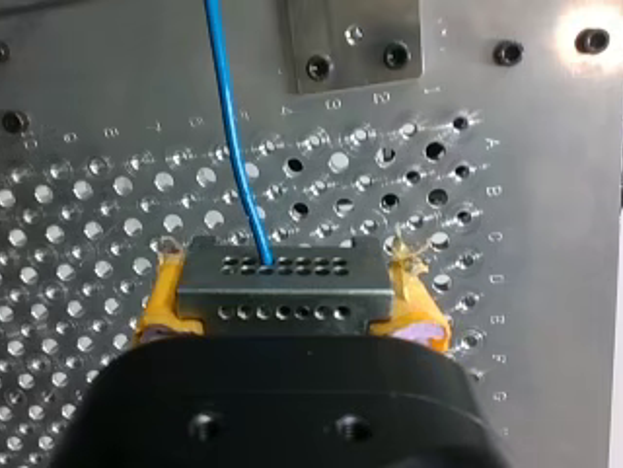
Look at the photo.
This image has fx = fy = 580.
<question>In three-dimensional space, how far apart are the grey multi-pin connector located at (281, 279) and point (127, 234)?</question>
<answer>~7.0 in</answer>
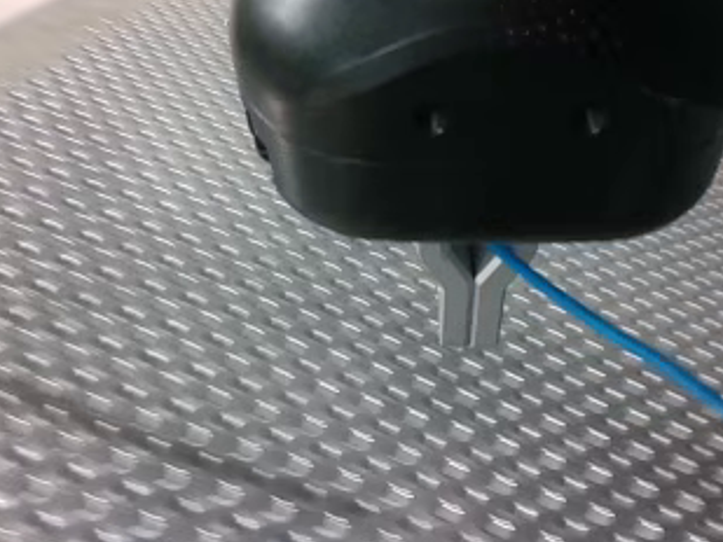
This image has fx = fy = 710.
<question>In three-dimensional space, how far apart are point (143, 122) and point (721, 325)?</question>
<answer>~14.3 in</answer>
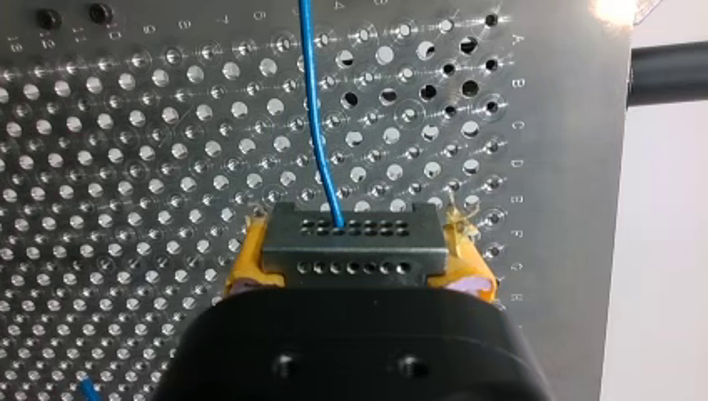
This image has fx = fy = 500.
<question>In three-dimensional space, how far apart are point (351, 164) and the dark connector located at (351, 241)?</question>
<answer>~6.9 in</answer>
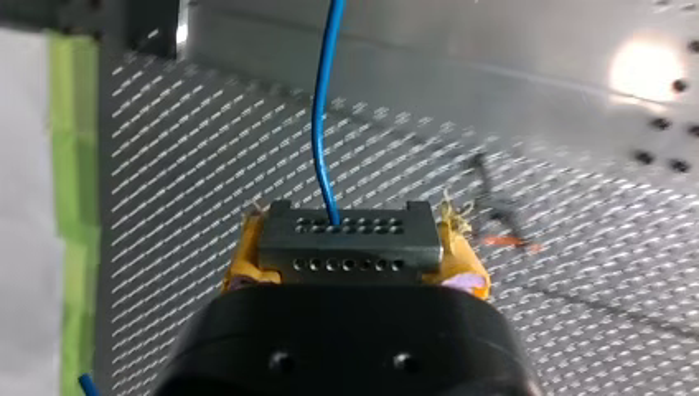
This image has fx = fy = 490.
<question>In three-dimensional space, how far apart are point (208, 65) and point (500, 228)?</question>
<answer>~12.7 in</answer>
